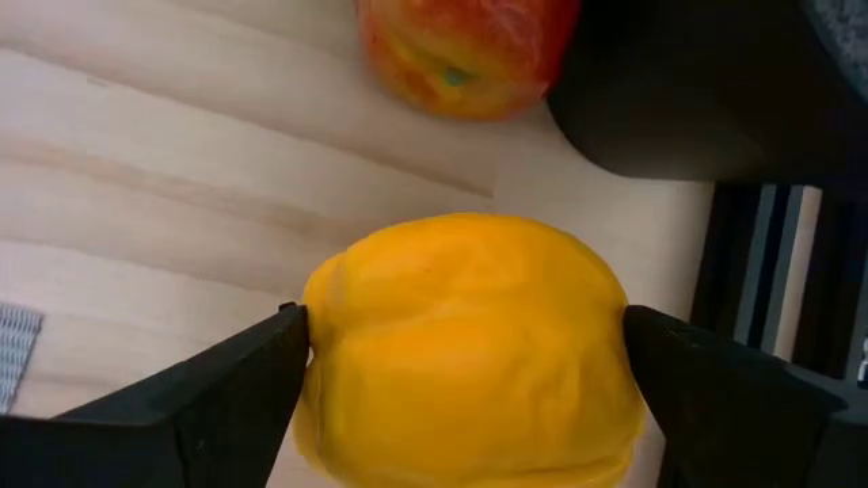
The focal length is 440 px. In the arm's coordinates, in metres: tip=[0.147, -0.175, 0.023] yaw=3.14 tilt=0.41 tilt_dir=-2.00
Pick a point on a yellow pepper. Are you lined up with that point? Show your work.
Yellow pepper: pixel (467, 353)
Where the gripper would land: (473, 320)
Gap right in the image: about -0.006 m
Gap up in the image: about -0.003 m
Image right, in the arm's axes = (cos(yaw), sin(yaw)) = (cos(3.14), sin(3.14)) = (-1.000, 0.002)
Image up, in the arm's axes = (-sin(yaw), cos(yaw)) = (-0.002, -1.000)
Move = gap right * image right + gap up * image up = -0.006 * (-1.000, 0.002) + (-0.003) * (-0.002, -1.000) = (0.006, 0.003) m
Target = tip + move = (0.147, -0.175) + (0.006, 0.003) = (0.153, -0.172) m
Length of the move = sqrt(0.006^2 + 0.003^2) = 0.007 m
Lined up (within 0.02 m)? 0.007 < 0.02, so yes
